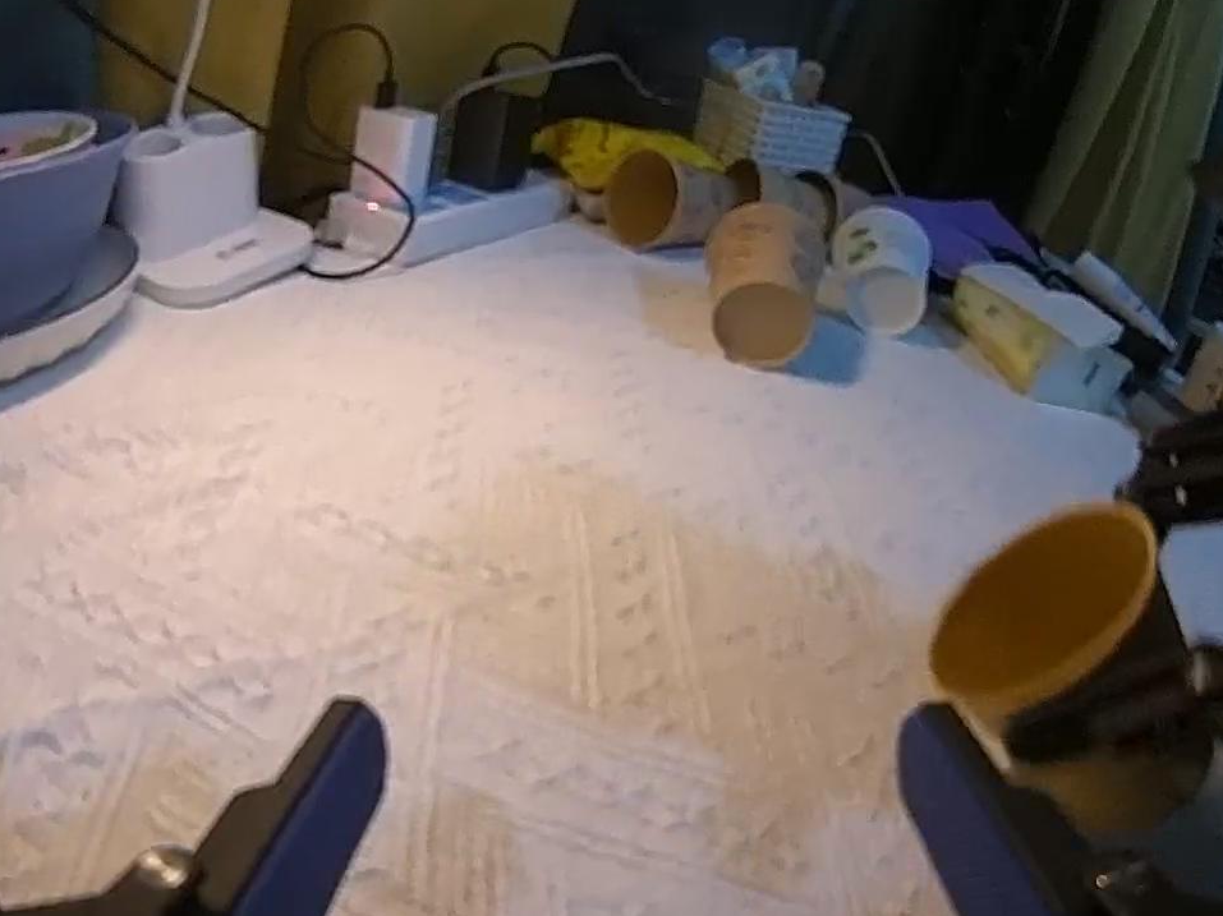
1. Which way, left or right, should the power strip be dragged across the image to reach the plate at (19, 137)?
left
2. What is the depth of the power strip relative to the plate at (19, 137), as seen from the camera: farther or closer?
farther
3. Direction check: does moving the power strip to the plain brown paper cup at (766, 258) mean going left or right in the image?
right
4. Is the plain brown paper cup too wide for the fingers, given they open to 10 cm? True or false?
False.
